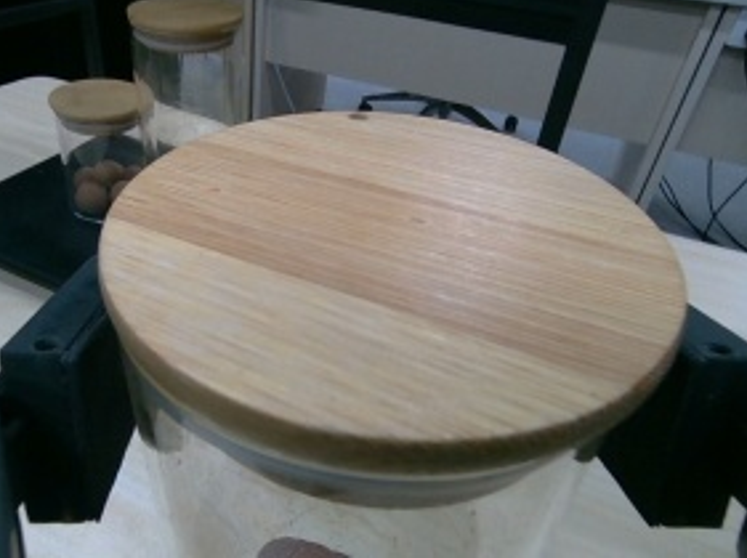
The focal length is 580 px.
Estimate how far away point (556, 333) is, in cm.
5.8
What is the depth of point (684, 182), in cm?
195.3
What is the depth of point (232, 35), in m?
0.332
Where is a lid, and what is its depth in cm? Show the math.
Location: (392, 280)
Opposite edges: (103, 280), (684, 311)
Size in pixels = √((684 - 103)² + (311 - 280)²) = 582 px
Real size ≈ 6.3 cm
Distance = focal length × real size / size in pixels = 580 × 6.3 / 582 = 6.3 cm
